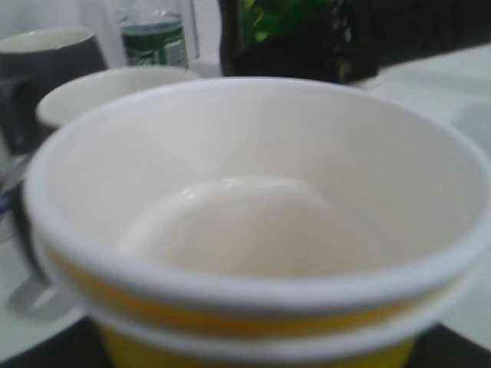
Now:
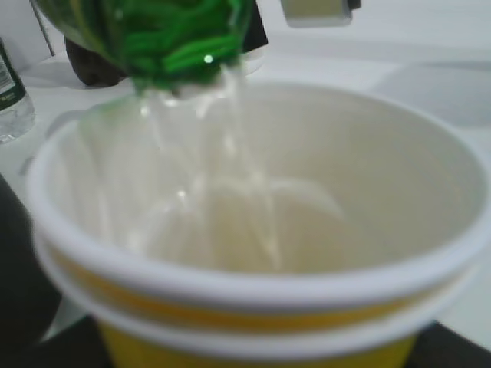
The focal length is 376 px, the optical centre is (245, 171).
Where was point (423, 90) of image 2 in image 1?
out of view
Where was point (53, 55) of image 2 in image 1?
[198, 57]
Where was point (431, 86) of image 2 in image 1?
out of view
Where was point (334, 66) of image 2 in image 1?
[452, 90]
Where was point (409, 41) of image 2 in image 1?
out of view
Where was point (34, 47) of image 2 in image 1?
[187, 48]
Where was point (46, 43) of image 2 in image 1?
[196, 46]
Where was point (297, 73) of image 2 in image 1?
[415, 92]
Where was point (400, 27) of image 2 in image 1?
out of view
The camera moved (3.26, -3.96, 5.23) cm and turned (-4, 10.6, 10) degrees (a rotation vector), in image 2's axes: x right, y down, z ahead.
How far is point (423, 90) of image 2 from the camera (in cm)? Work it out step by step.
Same point in image 1: out of view, so can't triangulate
Depth by eye ≈ 29.5 cm
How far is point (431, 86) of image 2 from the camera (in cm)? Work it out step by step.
Same point in image 1: out of view, so can't triangulate
Depth by eye ≈ 29.8 cm
